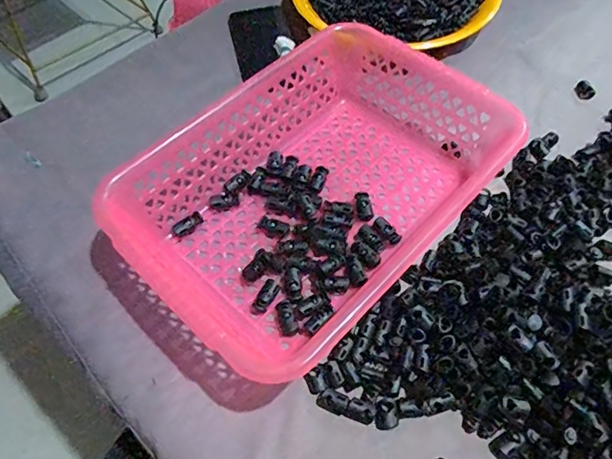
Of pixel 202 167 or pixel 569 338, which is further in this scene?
pixel 202 167

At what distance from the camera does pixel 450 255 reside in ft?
1.247

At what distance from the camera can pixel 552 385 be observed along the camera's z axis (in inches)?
12.20

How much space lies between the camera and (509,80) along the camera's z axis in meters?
0.502

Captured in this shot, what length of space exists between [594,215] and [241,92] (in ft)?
1.051

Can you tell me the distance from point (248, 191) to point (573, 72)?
1.278 feet

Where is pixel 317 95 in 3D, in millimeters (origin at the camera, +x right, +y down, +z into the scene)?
(11, -137, 475)

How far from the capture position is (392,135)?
1.542ft

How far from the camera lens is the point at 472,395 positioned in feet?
1.062

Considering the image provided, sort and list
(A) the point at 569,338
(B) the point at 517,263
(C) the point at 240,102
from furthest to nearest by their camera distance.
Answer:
(C) the point at 240,102
(B) the point at 517,263
(A) the point at 569,338

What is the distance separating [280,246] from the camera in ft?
1.323

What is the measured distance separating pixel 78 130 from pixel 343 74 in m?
0.274

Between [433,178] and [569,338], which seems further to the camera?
[433,178]

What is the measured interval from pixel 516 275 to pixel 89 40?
126.9cm

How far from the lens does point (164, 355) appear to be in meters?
0.362

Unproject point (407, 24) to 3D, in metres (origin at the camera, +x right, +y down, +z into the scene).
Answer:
(0.114, -0.230, 0.522)

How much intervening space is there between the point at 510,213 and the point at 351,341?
0.179m

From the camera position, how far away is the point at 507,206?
408 mm

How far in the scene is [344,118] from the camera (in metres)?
0.486

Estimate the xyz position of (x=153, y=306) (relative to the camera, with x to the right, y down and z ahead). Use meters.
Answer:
(-0.125, 0.063, 0.386)

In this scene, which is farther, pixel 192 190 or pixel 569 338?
pixel 192 190

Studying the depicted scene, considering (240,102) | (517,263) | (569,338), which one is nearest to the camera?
(569,338)

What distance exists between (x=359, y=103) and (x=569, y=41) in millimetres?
273
